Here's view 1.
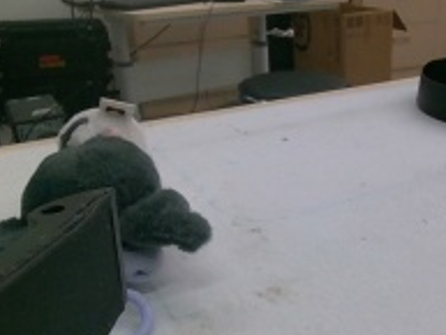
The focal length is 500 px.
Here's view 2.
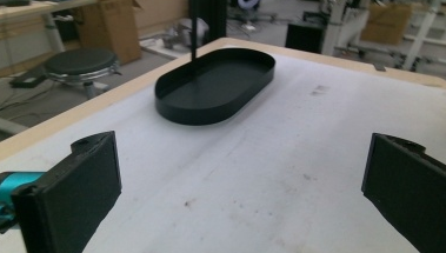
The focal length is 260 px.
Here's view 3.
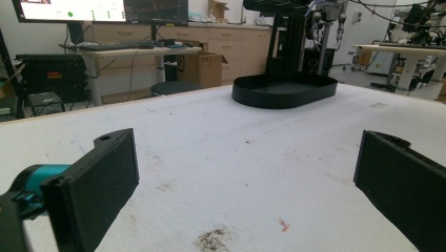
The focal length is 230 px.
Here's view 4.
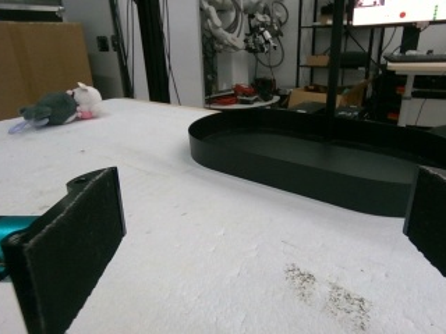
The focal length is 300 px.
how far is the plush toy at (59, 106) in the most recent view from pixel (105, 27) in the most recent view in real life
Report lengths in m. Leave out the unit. 1.907
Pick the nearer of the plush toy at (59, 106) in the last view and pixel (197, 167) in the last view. pixel (197, 167) in the last view
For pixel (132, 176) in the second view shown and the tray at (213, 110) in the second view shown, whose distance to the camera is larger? tray at (213, 110) in the second view shown
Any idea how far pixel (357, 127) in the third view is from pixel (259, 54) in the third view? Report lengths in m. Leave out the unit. 3.075
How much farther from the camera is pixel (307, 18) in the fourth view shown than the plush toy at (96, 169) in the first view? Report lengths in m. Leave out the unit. 2.813
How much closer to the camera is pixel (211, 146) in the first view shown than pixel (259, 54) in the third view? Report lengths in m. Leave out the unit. 2.848
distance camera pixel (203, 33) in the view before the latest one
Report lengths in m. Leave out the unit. 2.548
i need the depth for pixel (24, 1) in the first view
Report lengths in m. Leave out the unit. 2.882
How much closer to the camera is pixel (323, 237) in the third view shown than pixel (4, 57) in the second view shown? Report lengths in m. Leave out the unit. 1.341
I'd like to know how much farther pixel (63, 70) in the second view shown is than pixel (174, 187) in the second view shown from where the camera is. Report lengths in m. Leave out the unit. 0.750
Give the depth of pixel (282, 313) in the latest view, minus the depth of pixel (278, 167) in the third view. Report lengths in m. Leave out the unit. -0.090
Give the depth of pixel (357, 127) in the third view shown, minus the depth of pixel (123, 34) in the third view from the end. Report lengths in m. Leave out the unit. -1.768
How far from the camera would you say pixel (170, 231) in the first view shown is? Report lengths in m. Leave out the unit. 0.213
